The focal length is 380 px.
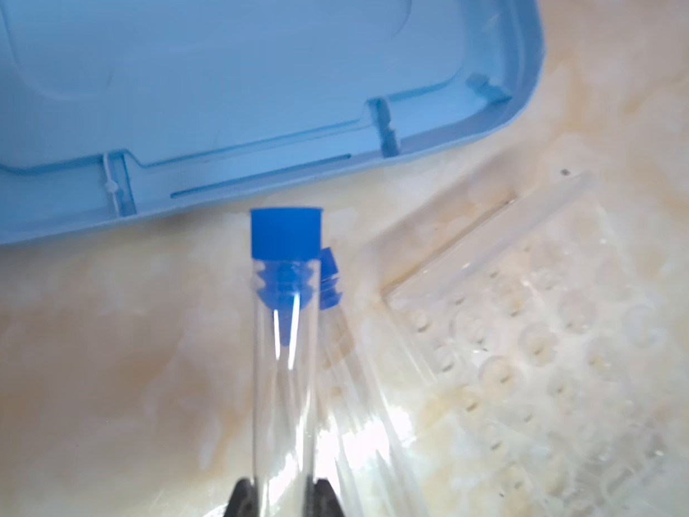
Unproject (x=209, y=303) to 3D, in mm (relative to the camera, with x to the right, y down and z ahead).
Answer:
(-53, 16, 138)

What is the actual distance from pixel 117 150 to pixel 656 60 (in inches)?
9.77

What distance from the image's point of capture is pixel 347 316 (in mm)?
155

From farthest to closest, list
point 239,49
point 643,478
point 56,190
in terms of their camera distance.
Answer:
point 643,478
point 239,49
point 56,190

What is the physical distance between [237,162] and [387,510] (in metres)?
0.143

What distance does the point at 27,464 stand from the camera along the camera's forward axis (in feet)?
0.370

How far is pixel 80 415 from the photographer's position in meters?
0.120

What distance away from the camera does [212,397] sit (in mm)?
135

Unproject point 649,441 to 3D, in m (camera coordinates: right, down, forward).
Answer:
(0.136, 0.079, 0.192)

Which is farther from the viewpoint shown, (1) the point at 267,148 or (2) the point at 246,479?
(1) the point at 267,148

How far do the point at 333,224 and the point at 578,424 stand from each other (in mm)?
137

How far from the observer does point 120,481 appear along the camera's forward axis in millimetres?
122

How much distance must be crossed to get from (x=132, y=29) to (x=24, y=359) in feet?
0.396

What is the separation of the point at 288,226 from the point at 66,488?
0.128 meters

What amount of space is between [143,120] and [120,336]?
2.99 inches

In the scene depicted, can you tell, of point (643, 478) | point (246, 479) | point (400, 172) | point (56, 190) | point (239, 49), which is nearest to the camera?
point (246, 479)

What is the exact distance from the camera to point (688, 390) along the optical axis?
20.2 cm

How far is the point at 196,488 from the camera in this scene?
0.427 ft

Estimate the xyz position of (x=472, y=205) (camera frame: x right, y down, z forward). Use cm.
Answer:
(5.3, -2.1, 17.7)

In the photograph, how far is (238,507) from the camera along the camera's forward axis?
0.076 m

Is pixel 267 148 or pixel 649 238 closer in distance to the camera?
pixel 267 148

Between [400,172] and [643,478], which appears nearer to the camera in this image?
[400,172]

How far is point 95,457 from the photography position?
0.394ft
